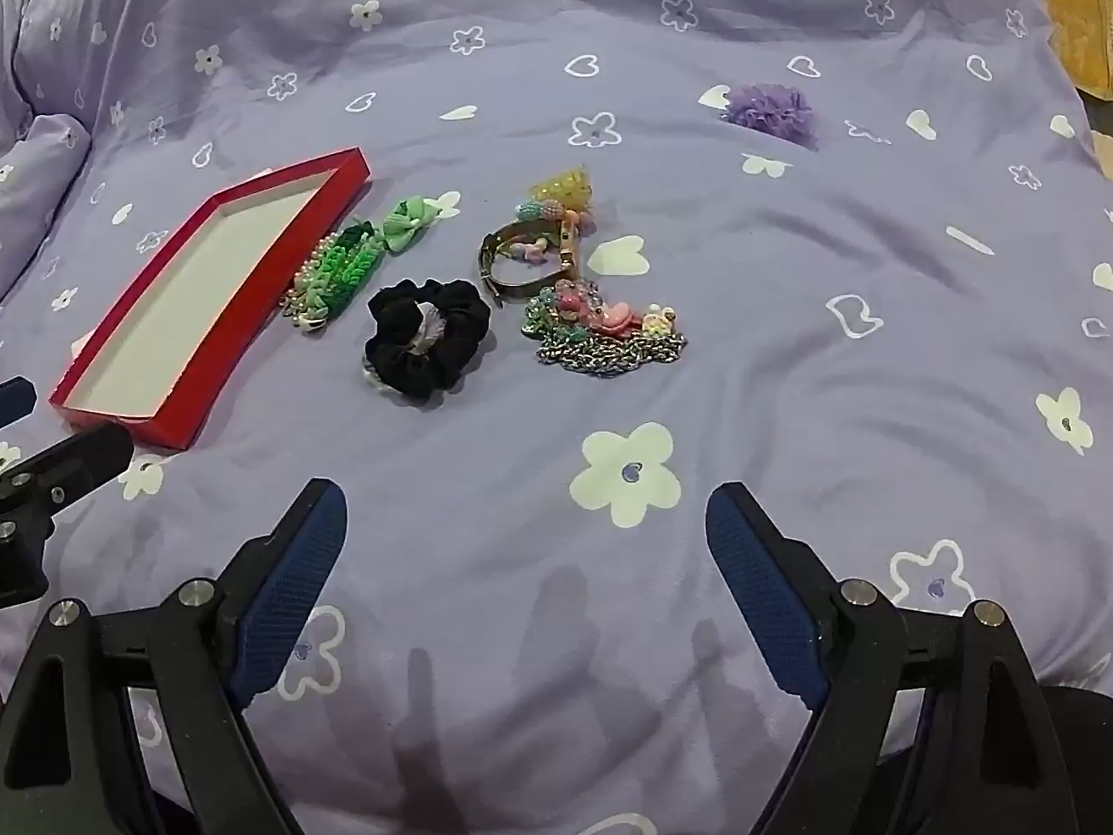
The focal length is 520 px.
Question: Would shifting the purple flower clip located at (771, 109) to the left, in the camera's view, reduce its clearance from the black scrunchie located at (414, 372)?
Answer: yes

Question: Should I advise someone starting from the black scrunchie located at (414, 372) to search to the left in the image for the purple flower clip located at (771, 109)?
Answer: no

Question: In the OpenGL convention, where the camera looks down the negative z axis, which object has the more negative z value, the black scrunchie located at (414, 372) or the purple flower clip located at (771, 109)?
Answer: the purple flower clip

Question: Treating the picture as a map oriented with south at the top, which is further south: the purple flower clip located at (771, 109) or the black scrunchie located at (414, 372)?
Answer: the purple flower clip

